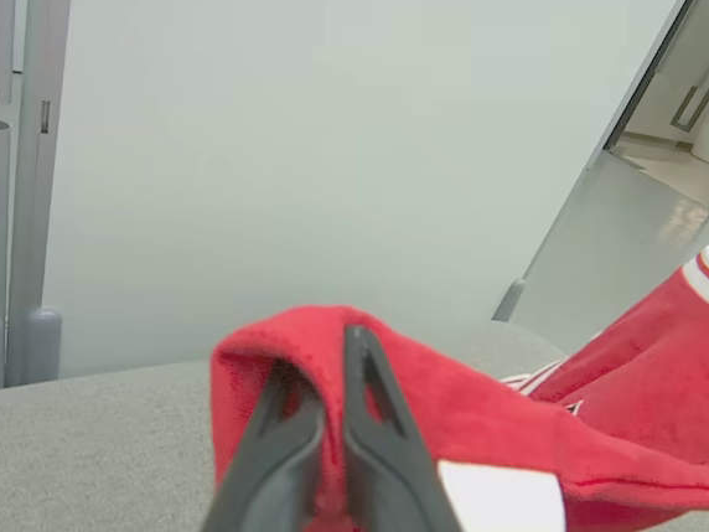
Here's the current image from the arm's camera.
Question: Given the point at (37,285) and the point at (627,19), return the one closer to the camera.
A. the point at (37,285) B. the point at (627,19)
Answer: A

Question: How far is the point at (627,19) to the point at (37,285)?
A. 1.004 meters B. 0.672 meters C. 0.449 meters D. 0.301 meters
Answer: A

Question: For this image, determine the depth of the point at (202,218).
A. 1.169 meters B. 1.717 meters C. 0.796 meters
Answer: C

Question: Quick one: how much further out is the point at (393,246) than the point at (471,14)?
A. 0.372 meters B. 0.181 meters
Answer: B

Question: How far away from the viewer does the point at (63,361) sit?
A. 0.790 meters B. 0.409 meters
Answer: A

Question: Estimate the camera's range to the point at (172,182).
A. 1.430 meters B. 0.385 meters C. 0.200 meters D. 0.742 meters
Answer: D

